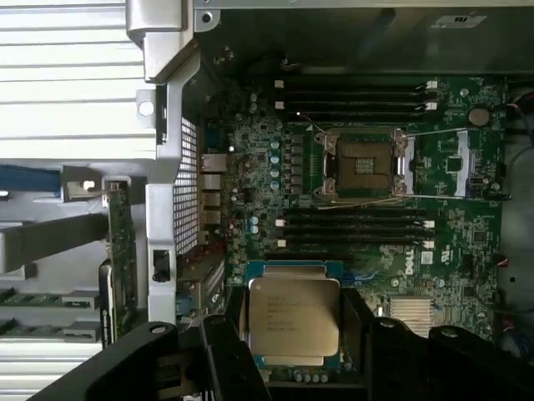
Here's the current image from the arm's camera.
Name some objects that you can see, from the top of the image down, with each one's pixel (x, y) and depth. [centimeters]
metal CPU socket: [359, 163]; 33.9 cm
green expansion card: [397, 180]; 33.7 cm
green expansion card: [118, 275]; 30.0 cm
green expansion card: [69, 302]; 35.2 cm
silver heatsink: [416, 312]; 34.2 cm
metal CPU socket: [294, 322]; 13.6 cm
green expansion card: [81, 331]; 35.5 cm

